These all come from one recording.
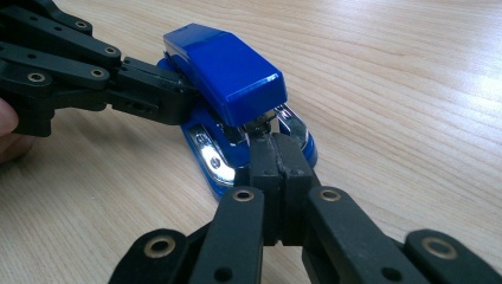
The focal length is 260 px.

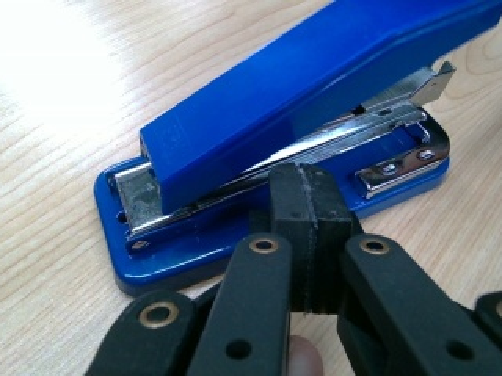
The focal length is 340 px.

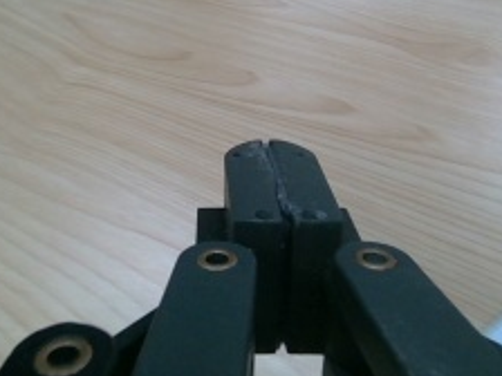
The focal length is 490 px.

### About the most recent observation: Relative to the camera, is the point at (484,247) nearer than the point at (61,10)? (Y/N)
Y.

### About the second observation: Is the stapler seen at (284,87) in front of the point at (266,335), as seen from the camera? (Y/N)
N.

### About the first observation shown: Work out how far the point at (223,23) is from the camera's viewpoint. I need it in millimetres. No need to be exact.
232 mm.

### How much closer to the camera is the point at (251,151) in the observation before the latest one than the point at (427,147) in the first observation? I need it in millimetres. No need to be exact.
38 mm.

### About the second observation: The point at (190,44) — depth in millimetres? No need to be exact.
187 mm.

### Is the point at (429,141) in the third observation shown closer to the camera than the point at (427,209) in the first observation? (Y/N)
N.

